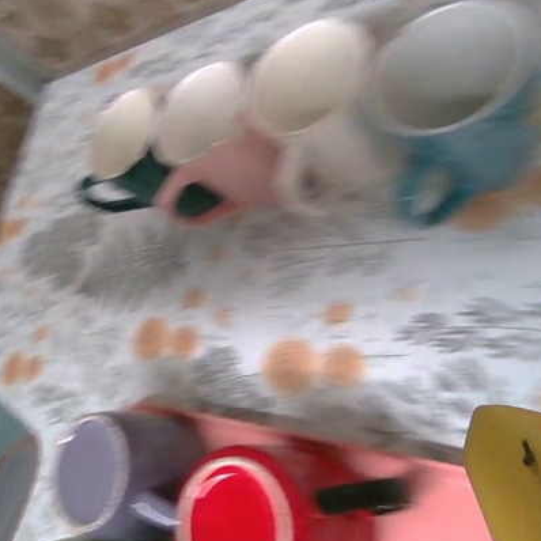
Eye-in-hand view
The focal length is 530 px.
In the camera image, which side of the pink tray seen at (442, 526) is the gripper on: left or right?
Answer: Left
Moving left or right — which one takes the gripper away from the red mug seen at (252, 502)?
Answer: Left
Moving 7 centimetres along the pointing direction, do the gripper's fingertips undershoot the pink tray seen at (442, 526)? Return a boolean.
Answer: True
